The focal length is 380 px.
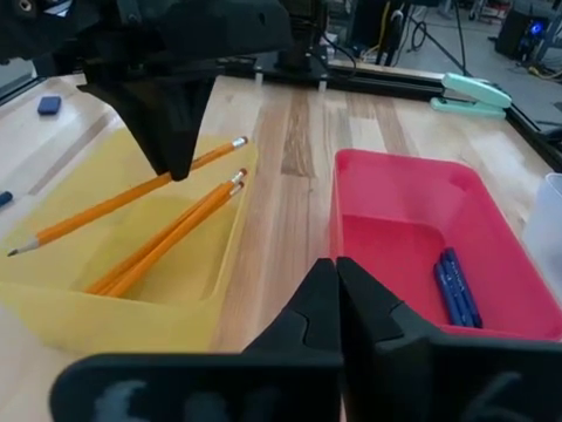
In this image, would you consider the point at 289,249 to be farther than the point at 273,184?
No

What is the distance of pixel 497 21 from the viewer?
198.65 inches

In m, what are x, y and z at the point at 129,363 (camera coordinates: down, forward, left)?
(0.014, 0.035, 0.014)

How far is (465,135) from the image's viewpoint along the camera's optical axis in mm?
552

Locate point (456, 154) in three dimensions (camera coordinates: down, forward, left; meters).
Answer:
(-0.076, 0.501, -0.234)

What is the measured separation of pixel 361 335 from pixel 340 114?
1.736 feet

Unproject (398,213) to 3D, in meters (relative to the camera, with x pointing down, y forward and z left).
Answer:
(0.003, 0.367, -0.115)

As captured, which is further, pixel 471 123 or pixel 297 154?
pixel 471 123

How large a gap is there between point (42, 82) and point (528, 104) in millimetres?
3631

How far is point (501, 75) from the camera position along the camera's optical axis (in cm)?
370.1

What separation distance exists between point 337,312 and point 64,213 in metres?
0.24

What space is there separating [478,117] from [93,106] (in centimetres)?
58.2

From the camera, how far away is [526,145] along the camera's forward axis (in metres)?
0.54

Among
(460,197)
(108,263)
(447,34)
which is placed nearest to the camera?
(108,263)

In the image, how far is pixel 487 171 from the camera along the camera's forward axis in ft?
1.55

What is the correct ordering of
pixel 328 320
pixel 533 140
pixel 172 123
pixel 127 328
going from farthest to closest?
pixel 533 140 → pixel 172 123 → pixel 127 328 → pixel 328 320

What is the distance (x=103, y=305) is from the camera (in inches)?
7.41

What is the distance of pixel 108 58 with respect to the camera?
0.716 ft

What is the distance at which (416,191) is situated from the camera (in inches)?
13.96

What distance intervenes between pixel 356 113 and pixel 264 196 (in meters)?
0.27

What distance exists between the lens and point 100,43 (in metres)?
0.21

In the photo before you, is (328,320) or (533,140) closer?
(328,320)

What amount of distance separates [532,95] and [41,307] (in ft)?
13.40
